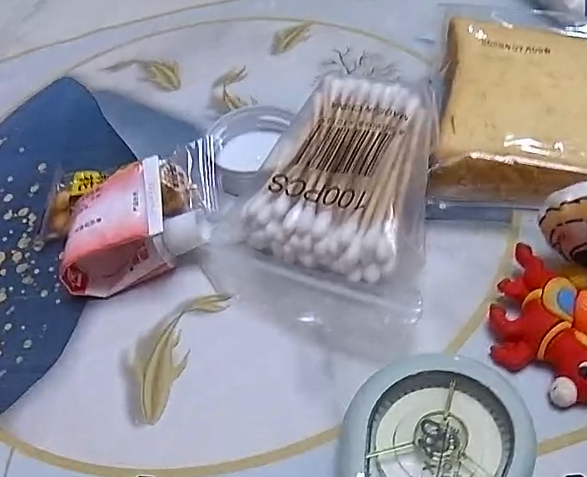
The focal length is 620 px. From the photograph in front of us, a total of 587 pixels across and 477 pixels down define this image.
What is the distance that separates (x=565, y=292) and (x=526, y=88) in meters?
0.101

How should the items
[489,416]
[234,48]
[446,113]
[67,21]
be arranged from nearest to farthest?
[489,416], [446,113], [234,48], [67,21]

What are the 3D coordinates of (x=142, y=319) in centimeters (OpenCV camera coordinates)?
(-5.0, 2.6, 20.2)

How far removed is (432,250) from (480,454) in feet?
0.255

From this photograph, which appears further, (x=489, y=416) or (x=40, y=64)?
(x=40, y=64)

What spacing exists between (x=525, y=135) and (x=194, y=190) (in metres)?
0.124

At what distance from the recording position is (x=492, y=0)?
0.335 meters

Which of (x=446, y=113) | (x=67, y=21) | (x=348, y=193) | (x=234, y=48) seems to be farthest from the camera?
(x=67, y=21)

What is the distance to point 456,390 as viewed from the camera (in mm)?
168

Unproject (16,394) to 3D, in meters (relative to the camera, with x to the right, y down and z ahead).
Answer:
(-0.093, 0.048, 0.187)

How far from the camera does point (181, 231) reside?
0.682 ft

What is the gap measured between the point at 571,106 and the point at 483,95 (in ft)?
0.119

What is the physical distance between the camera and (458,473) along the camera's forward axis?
0.500 feet

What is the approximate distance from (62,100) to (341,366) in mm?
205

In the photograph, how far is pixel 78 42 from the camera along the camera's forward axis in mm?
337

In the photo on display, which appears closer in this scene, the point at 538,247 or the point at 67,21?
the point at 538,247

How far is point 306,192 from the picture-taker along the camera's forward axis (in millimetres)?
199

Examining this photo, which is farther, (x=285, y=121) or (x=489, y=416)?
(x=285, y=121)

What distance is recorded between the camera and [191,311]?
0.202 metres

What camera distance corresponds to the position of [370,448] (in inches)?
6.28

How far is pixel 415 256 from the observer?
206 millimetres

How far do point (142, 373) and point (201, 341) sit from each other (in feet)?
0.070

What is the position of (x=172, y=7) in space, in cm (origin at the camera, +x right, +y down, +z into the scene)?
(-7.4, -14.0, 35.2)
